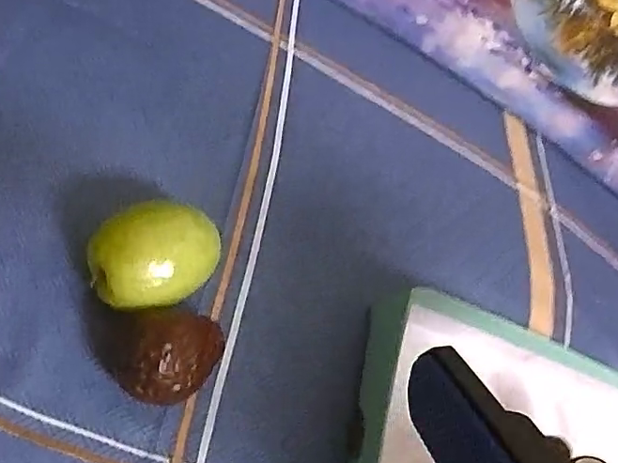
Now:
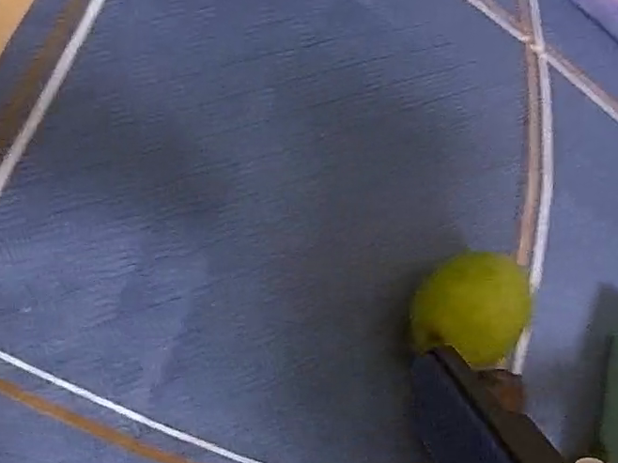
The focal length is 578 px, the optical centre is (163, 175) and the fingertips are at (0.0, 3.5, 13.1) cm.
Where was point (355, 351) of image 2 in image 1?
[46, 290]
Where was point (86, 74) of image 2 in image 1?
out of view
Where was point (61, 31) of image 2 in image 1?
out of view
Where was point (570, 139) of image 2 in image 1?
[316, 123]
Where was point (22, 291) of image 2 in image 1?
out of view
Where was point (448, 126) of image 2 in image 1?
[163, 109]
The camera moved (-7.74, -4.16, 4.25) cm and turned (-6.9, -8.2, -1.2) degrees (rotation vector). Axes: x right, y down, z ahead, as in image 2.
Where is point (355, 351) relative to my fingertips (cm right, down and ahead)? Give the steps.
Match in image 1: (46, 290)
Lens distortion: too large to triangulate
Depth by eye ≈ 17.2 cm
Right of the camera ≈ 6.1 cm
Down from the camera ≈ 5.6 cm
Offset = (right, down, depth) − fingertips = (6.1, 5.6, 17.2) − (0.0, 3.5, 13.1) = (6.1, 2.1, 4.1) cm
Would the fingertips close on that exact spot? no
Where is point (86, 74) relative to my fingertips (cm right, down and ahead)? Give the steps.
Match in image 1: out of view, so can't triangulate
Depth by eye ≈ 18.0 cm
Right of the camera = (x − centre x) × depth ÷ focal length = (86 − 163) × 18.0 ÷ 578 = -2.4 cm
Down from the camera = (y − centre y) × depth ÷ focal length = (74 − 175) × 18.0 ÷ 578 = -3.1 cm
Offset = (right, down, depth) − fingertips = (-2.4, -3.1, 18.0) − (0.0, 3.5, 13.1) = (-2.4, -6.6, 4.9) cm
Would the fingertips close on that exact spot? no
